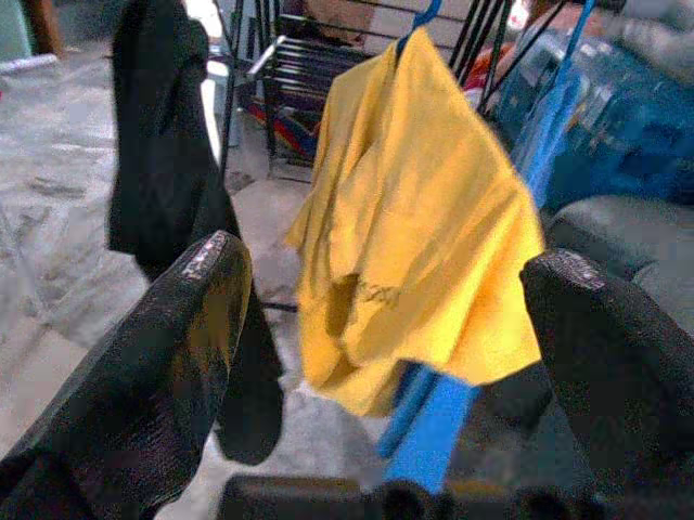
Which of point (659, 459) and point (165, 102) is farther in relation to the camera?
point (165, 102)

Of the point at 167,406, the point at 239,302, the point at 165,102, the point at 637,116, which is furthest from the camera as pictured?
the point at 637,116

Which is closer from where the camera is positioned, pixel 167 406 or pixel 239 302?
pixel 167 406

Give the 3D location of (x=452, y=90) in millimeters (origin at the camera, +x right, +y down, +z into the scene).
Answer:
(90, -140, 371)

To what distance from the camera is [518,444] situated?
0.910m

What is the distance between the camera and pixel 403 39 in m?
0.384

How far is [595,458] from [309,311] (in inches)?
17.88

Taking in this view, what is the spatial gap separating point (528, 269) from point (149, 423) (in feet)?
0.271

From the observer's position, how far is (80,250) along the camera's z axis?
1.152 meters

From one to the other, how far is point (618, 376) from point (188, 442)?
0.230ft

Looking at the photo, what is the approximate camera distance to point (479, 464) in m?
0.875

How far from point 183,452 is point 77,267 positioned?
122.7cm

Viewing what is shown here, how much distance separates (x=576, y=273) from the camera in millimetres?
85

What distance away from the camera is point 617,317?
0.235 ft

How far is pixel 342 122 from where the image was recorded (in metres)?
0.439

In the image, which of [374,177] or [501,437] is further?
[501,437]

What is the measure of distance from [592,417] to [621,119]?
83.5 centimetres

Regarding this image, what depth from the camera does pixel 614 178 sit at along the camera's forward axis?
778 millimetres

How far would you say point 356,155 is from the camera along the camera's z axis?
1.388 feet

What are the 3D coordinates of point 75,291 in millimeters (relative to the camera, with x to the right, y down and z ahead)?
(-648, 88, 1045)

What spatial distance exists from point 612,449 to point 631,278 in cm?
67.0

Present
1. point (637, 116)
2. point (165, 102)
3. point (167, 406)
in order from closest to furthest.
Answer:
point (167, 406) < point (165, 102) < point (637, 116)

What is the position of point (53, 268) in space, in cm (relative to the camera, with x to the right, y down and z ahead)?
(-73.1, 3.3, 109.2)
